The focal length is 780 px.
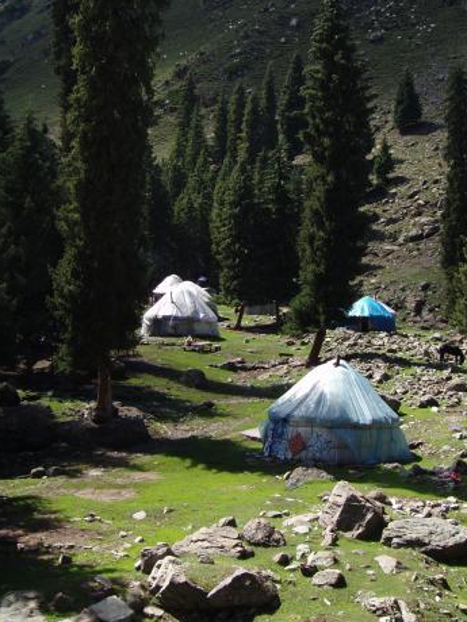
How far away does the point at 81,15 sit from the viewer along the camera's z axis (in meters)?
28.7

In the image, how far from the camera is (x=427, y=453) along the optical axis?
78.0 feet

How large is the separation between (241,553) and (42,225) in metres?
24.6

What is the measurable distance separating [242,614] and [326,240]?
29.9m

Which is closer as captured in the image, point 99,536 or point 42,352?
point 99,536

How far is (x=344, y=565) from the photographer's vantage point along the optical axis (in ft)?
45.4

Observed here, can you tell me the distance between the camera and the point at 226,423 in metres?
30.4

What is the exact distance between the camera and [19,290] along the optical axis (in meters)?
34.4

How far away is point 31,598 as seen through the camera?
40.6ft

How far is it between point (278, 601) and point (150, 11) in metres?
23.2

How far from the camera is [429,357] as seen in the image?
42027 mm

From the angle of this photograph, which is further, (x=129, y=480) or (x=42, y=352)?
(x=42, y=352)

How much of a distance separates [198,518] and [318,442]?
7015 millimetres

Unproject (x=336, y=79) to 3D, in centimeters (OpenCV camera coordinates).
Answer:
(523, -1179, 3932)

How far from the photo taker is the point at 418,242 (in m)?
76.7

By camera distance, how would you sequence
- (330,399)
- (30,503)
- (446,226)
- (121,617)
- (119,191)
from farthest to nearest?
(446,226) > (119,191) > (330,399) > (30,503) > (121,617)

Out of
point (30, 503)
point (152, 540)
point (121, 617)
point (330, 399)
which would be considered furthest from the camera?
point (330, 399)

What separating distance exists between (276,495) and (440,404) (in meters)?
12.2

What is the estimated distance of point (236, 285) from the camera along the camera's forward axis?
61.4 m

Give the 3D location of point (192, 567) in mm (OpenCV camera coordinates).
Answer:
(-689, 4365, 13296)

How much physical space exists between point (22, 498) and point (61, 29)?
81.8 feet

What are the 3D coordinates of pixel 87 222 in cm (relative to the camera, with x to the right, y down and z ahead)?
(-533, -323, 2851)

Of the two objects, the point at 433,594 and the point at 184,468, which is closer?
the point at 433,594
